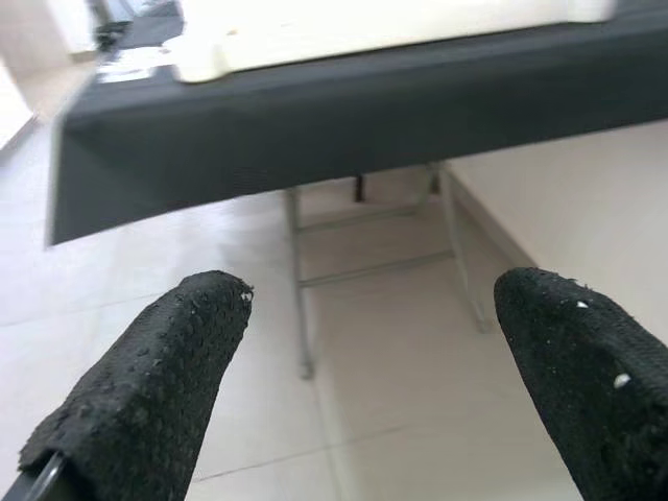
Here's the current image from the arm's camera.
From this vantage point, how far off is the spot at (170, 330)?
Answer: About 0.071 meters from the camera.
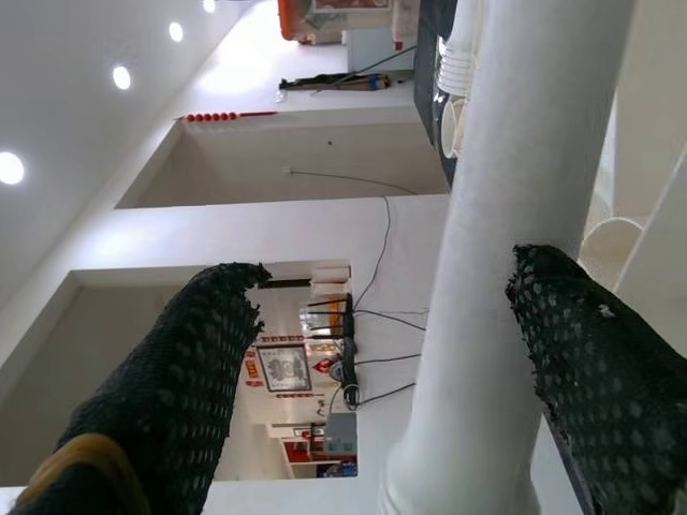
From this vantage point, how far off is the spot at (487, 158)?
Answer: About 0.097 meters from the camera.
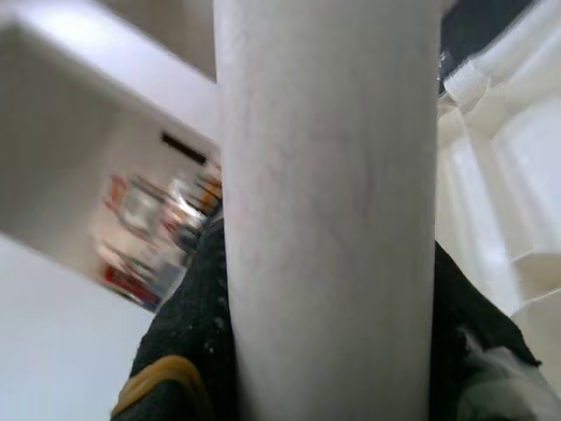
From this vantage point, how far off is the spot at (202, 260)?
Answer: About 0.066 meters from the camera.
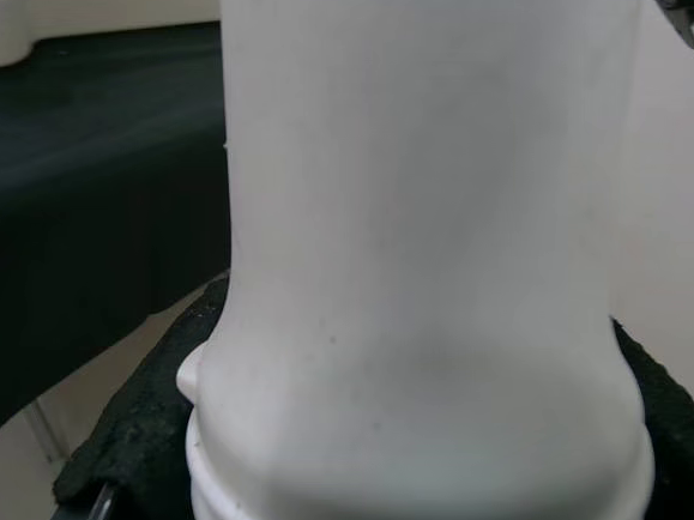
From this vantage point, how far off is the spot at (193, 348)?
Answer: About 0.071 meters from the camera.
